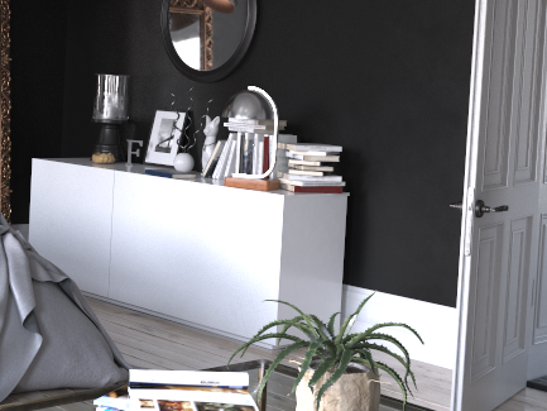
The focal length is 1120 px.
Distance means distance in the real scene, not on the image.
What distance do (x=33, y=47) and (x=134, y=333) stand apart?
283 centimetres

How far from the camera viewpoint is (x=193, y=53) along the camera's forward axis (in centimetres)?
758

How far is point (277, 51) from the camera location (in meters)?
7.12

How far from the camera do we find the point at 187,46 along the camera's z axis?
762cm

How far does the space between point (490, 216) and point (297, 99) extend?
2.07 m

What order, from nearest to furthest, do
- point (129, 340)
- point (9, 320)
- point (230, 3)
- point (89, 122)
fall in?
point (9, 320) → point (129, 340) → point (230, 3) → point (89, 122)

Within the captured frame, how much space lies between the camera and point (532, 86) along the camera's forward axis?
5.73 meters

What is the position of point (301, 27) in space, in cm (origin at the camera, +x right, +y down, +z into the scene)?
(17, -110, 697)

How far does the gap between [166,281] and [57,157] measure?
219 cm

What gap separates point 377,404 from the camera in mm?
3005

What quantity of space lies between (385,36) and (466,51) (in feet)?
1.78

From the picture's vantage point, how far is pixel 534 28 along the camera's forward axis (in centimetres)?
570

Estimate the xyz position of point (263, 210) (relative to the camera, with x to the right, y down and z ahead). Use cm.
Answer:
(-6, 3, 635)

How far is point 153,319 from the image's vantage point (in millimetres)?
6987

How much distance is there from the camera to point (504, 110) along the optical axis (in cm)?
537

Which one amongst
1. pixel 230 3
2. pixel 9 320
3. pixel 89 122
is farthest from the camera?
pixel 89 122

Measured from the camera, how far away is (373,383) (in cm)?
297

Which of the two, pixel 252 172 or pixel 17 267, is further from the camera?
pixel 252 172

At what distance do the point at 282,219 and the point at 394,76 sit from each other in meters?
1.07

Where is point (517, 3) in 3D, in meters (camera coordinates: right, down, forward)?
(1.12, -0.94, 5.33)

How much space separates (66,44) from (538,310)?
13.9ft

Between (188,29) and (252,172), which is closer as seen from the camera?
(252,172)

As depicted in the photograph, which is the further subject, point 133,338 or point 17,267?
point 133,338
